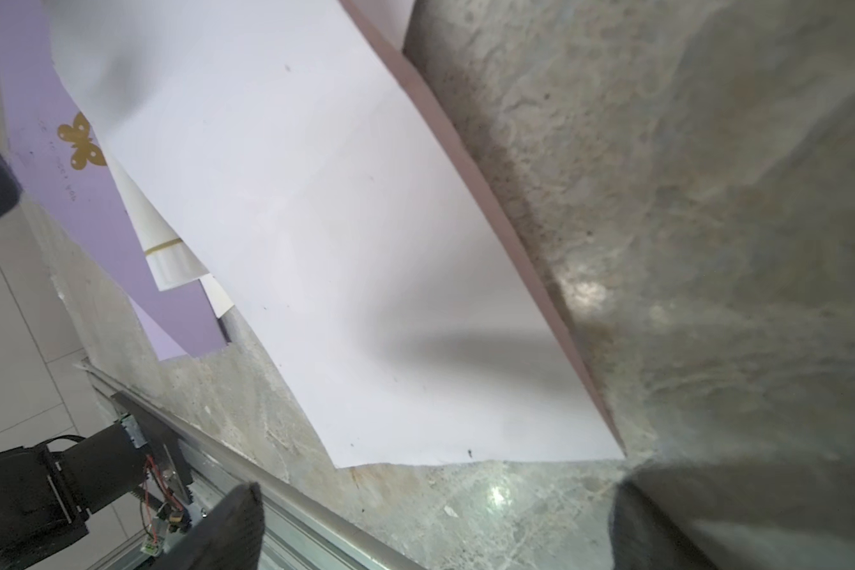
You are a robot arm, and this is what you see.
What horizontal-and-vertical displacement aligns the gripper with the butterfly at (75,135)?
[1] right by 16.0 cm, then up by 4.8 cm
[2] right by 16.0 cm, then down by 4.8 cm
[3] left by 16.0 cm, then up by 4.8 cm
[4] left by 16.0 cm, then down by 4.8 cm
3
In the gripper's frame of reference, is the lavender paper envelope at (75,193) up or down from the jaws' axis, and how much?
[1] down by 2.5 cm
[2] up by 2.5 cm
2
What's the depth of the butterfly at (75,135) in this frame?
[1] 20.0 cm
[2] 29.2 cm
1
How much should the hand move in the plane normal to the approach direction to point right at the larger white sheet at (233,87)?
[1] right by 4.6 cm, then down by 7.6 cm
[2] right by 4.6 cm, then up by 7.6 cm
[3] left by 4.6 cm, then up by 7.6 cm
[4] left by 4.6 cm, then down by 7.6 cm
3
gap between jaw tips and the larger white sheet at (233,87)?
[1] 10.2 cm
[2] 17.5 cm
1
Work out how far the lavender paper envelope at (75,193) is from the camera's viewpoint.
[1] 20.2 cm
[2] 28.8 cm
1
